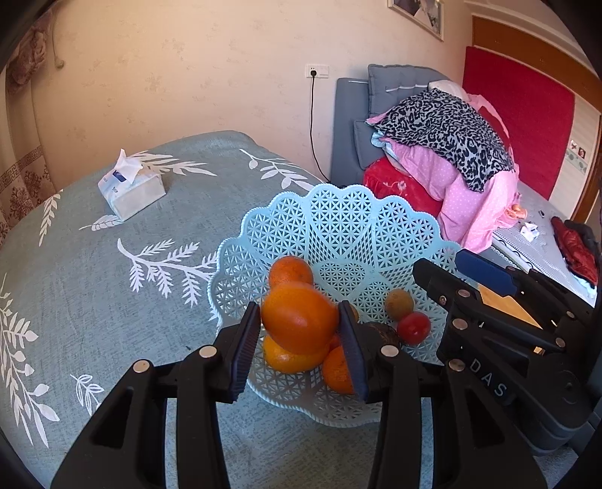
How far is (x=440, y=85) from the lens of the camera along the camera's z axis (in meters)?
1.244

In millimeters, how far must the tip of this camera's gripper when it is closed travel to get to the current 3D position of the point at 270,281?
66

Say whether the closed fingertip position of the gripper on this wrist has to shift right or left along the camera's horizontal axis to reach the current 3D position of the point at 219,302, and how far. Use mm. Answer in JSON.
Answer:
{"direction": "left", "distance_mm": 55}

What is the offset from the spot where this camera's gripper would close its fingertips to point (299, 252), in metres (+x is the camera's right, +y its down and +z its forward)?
(0.001, -0.030, 0.104)

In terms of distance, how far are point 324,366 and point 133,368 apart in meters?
0.109

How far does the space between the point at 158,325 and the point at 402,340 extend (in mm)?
214

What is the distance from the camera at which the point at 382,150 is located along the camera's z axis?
129.0 cm

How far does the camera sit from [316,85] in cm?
116.1

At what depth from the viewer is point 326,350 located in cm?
13.8

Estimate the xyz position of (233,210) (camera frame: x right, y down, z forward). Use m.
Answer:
(-0.089, -0.052, 0.303)

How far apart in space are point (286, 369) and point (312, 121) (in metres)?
1.479

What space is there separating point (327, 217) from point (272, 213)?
60mm

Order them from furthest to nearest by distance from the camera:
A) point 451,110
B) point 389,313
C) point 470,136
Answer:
point 451,110 → point 470,136 → point 389,313

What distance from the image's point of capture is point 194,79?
30.96 inches

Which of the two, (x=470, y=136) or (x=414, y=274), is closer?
(x=414, y=274)

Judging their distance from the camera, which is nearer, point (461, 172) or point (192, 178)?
point (192, 178)

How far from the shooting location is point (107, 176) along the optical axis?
29.7 cm

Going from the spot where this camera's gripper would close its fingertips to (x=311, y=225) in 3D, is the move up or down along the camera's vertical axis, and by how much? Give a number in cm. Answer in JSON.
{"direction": "up", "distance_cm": 5.8}

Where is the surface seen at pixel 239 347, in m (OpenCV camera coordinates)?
(-0.022, 0.037, 0.079)

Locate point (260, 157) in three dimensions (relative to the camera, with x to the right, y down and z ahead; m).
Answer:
(-0.075, -0.182, 0.431)

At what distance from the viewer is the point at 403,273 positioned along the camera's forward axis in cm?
21.6

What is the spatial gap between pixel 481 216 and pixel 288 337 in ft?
3.815

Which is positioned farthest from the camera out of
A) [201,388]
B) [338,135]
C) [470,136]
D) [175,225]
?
[338,135]

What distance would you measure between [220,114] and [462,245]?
1358 millimetres

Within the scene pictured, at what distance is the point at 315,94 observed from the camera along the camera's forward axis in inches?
47.08

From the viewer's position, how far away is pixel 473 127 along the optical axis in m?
0.868

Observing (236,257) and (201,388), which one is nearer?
(201,388)
